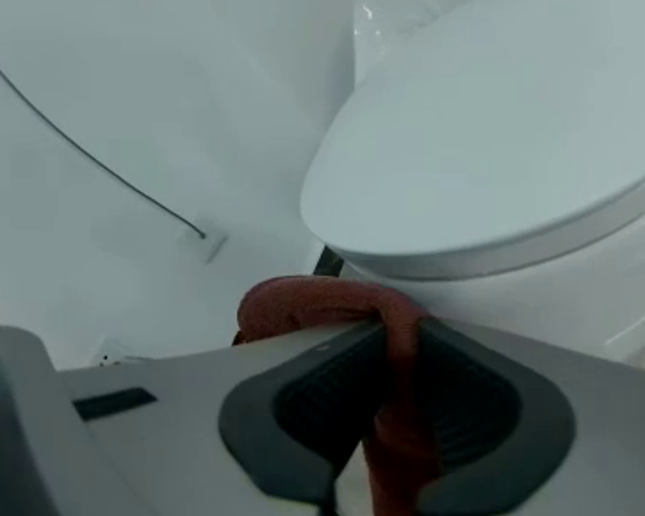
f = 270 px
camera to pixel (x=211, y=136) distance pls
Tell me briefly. Pixel (x=211, y=136) has a depth from the camera of 0.697 m.
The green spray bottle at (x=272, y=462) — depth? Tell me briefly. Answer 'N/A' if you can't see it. N/A
